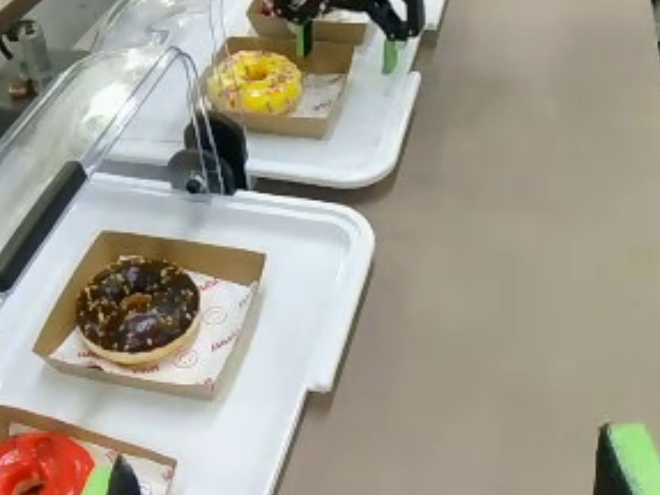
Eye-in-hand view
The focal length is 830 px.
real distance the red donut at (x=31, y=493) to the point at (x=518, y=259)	435 millimeters
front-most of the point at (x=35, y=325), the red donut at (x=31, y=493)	the red donut at (x=31, y=493)
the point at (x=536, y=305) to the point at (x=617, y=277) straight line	84 millimeters
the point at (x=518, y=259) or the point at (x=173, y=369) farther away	the point at (x=518, y=259)
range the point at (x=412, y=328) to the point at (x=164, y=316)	189 millimeters
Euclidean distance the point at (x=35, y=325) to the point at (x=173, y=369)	117 millimeters
